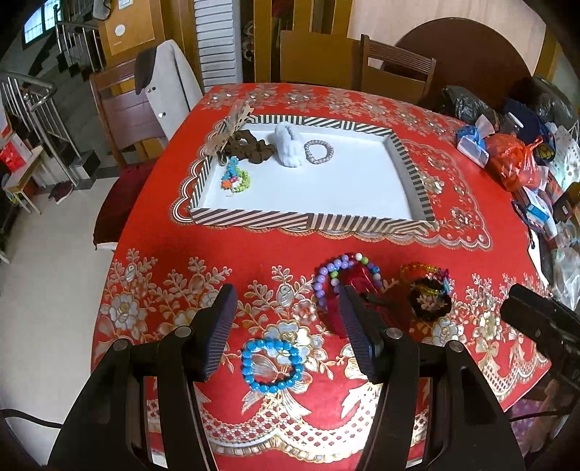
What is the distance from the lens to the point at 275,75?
897mm

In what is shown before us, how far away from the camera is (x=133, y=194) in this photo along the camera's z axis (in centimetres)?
71.4

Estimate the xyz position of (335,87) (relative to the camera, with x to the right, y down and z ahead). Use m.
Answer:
(0.230, -0.708, 0.870)

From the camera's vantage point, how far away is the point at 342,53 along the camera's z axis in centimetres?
71.5

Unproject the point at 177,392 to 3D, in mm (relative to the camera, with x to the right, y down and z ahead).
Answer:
(-32, 45, 47)

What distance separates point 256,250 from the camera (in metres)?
0.27

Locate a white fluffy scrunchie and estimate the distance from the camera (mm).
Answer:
[288, 149], 311 mm

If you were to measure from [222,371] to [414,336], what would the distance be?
0.729 feet

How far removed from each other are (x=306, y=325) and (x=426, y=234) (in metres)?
0.23

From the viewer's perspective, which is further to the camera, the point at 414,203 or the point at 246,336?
the point at 414,203

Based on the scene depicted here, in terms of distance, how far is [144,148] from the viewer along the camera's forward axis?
3.703 ft

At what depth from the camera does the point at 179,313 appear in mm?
223

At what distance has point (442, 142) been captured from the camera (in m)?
0.45

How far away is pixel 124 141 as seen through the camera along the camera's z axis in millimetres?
725

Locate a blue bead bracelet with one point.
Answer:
(272, 364)

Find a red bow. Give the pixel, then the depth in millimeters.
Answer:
(360, 280), 224 millimeters

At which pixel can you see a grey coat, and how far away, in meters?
(170, 80), 0.597 meters

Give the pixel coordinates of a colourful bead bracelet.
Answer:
(236, 179)

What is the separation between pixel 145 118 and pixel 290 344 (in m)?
0.96

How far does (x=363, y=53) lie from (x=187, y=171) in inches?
34.87

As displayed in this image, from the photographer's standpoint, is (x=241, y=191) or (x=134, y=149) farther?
(x=134, y=149)

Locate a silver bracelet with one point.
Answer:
(318, 152)
